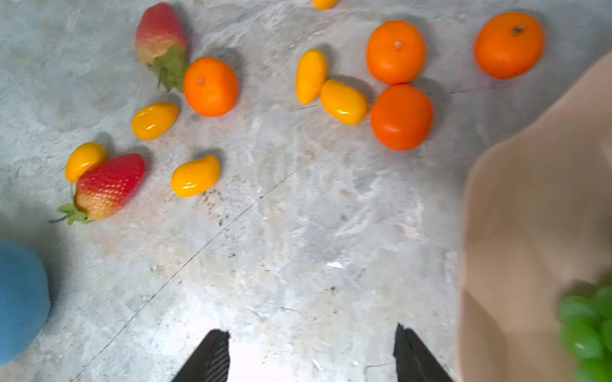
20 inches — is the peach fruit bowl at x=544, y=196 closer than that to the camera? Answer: yes
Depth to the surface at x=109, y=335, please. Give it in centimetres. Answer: about 27.0 centimetres
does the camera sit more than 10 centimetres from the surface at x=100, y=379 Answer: yes
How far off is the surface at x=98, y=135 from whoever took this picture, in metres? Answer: about 0.285 metres
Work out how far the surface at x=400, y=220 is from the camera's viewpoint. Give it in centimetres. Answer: about 24.1 centimetres
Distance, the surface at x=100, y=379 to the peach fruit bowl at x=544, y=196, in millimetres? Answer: about 346 millimetres
